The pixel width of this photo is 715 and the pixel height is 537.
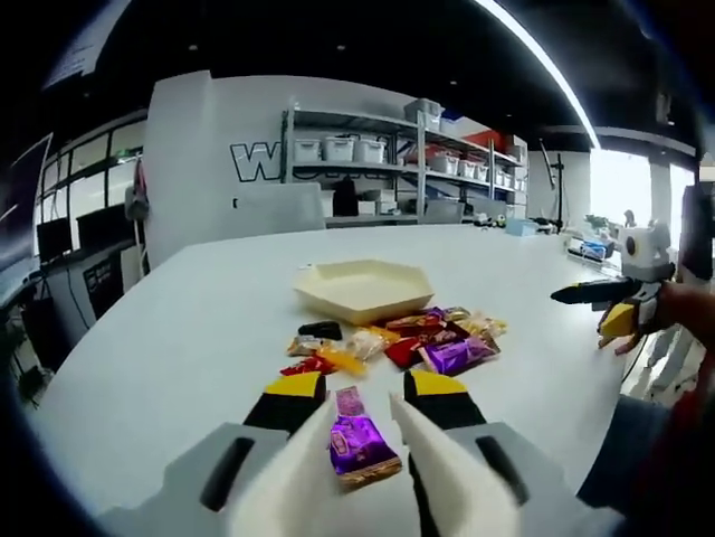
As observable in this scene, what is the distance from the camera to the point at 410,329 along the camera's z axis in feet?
0.867

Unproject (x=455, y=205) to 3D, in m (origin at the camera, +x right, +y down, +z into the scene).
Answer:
(0.979, -0.673, 2.297)

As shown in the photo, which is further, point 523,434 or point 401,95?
point 401,95

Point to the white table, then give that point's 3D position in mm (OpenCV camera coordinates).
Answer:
(168, 324), at (-296, 85, 262)

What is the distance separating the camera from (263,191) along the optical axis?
108.3 centimetres

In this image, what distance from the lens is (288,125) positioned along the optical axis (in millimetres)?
1764

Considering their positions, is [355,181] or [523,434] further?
[355,181]

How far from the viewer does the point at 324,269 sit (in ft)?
1.422

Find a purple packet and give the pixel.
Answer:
(360, 445)

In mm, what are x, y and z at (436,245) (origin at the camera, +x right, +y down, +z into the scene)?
(261, -83, 806)

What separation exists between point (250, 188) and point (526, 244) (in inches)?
53.85

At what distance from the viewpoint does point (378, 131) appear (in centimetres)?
258.8

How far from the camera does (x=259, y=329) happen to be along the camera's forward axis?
0.927ft

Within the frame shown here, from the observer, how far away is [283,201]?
3.680ft

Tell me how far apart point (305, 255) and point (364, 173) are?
2.390 m

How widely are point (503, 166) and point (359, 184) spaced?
3.050 metres

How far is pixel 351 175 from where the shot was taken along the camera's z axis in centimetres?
273.5

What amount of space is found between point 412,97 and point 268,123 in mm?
2138

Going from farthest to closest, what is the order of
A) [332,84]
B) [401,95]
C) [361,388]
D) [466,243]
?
1. [401,95]
2. [332,84]
3. [466,243]
4. [361,388]
